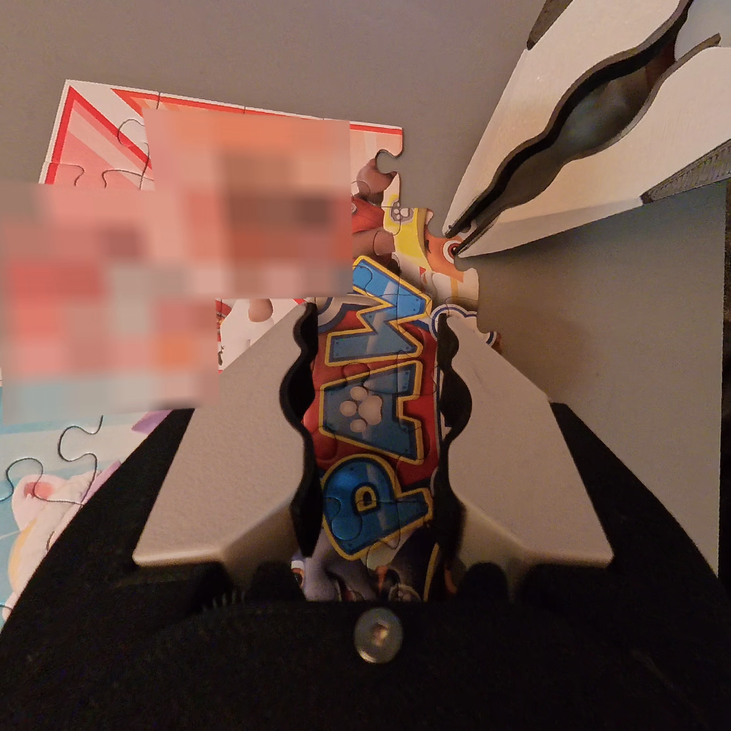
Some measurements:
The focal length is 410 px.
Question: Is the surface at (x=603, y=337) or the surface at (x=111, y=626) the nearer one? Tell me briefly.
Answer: The closer one is the surface at (x=111, y=626).

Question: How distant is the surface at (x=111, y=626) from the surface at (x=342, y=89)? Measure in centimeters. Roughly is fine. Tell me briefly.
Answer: Estimated: 20 centimeters.

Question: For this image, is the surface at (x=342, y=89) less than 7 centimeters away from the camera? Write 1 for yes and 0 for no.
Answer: 0

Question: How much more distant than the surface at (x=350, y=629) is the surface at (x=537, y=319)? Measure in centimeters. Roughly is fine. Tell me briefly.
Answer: 11 centimeters more distance.

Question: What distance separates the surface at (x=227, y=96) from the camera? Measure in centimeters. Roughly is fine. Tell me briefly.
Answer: The camera is 17 centimeters from the surface at (x=227, y=96).

